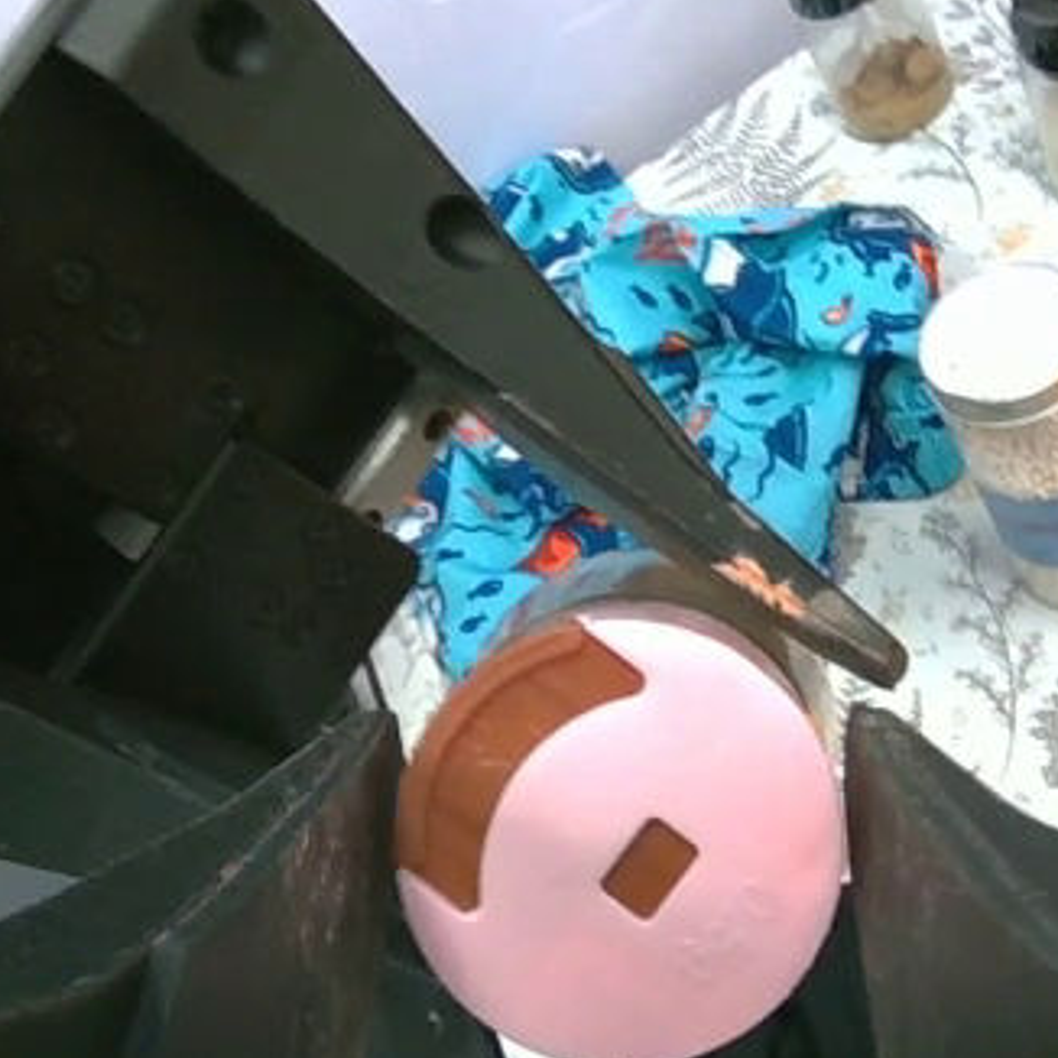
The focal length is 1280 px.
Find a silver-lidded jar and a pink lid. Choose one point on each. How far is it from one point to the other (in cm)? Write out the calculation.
Silver-lidded jar: at (1023, 433), depth ≈ 41.5 cm
Pink lid: at (624, 835), depth ≈ 13.0 cm
Offset across the image ≈ 14.7 cm
Depth offset = 41.5 - 13.0 = 28.5 cm
Straight-line distance = √(offset across the image² + depth offset²) = √(14.7² + 28.5²) = 32.1 cm
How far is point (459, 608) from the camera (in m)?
0.630
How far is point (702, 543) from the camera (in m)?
0.159
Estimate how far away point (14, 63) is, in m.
0.133
